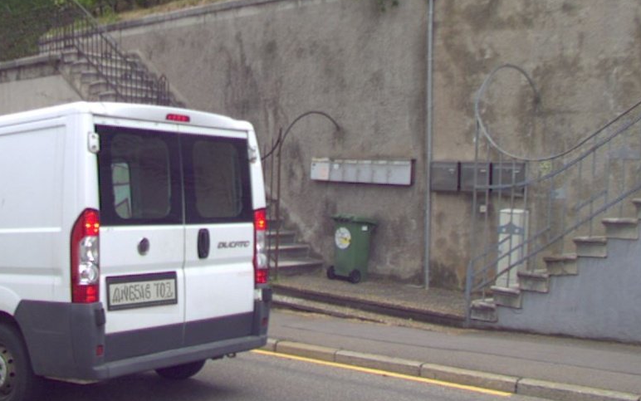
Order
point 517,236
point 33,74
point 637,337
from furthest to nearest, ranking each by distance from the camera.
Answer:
point 33,74 → point 517,236 → point 637,337

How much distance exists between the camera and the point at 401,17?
11577mm

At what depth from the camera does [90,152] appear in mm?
5101

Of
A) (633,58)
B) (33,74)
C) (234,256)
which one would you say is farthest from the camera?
(33,74)

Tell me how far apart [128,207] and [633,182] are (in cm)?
681

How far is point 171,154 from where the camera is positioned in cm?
474

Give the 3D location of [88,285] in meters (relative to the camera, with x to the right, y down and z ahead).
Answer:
(-1.45, 0.52, 5.05)

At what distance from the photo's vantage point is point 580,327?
8745 mm

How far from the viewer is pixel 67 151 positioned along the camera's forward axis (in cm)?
521

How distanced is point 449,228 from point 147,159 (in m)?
7.05

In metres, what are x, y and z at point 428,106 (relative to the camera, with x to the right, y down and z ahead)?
(1.38, -1.21, 11.39)

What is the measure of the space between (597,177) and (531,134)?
2.98ft

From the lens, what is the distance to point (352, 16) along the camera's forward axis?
39.6ft

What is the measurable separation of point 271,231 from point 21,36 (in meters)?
16.0

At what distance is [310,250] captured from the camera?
19.5 ft

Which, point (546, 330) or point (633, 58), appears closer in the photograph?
point (546, 330)

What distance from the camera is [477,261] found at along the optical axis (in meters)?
11.1

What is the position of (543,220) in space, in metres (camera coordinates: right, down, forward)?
(2.61, 0.23, 10.55)

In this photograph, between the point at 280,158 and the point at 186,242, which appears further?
the point at 280,158

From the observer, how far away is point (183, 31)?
47.7 ft

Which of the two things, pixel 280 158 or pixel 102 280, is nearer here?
pixel 102 280

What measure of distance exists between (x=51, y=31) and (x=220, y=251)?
14.2 metres

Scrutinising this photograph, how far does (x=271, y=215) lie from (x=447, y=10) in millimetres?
5481
